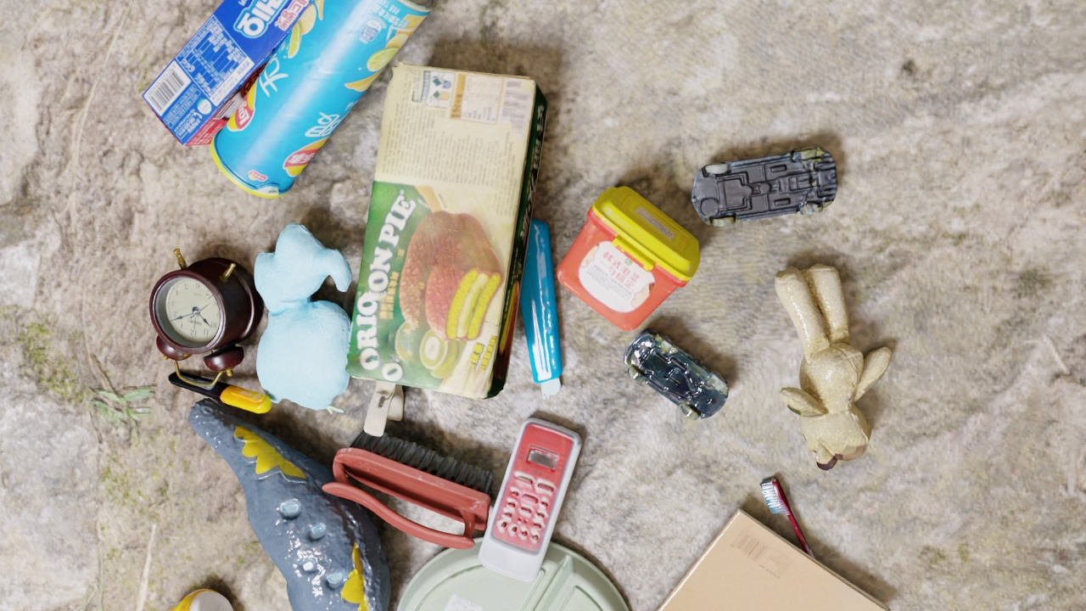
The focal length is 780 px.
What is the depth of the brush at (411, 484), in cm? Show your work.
Edges: (334, 459), (487, 517)
Actual span parallel to the image plane ≈ 14.3 cm
Span in pixels = √((487 - 334)² + (517 - 459)²) = 164 px
Depth = focal length · actual span / span in pixels = 780 · 14.3 / 164 = 68.0 cm
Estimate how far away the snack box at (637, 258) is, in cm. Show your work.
Edges: (589, 209), (686, 283)
Actual span parallel to the image plane ≈ 9.4 cm
Span in pixels = √((686 - 589)² + (283 - 209)²) = 122 px
Depth = focal length · actual span / span in pixels = 780 · 9.4 / 122 = 60.1 cm
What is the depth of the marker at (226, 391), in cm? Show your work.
Edges: (167, 377), (271, 406)
Actual span parallel to the image plane ≈ 9.9 cm
Span in pixels = √((271 - 167)² + (406 - 377)²) = 108 px
Depth = focal length · actual span / span in pixels = 780 · 9.9 / 108 = 71.5 cm
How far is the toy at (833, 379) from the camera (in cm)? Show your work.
Edges: (818, 264), (828, 469)
Actual span parallel to the image plane ≈ 15.8 cm
Span in pixels = √((828 - 818)² + (469 - 264)²) = 205 px
Depth = focal length · actual span / span in pixels = 780 · 15.8 / 205 = 60.1 cm
